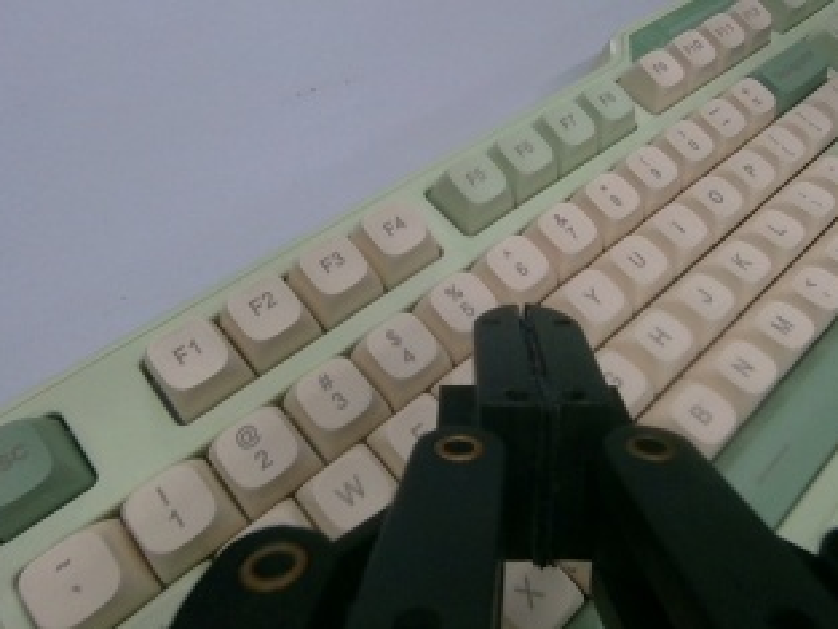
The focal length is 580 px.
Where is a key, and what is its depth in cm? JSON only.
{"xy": [194, 365], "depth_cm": 12.5}
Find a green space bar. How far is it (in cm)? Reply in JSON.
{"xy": [775, 459], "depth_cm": 13.1}
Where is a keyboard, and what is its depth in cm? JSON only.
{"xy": [726, 202], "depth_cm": 17.2}
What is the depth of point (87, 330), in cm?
17.1
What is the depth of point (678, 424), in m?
0.133
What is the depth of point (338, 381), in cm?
12.8
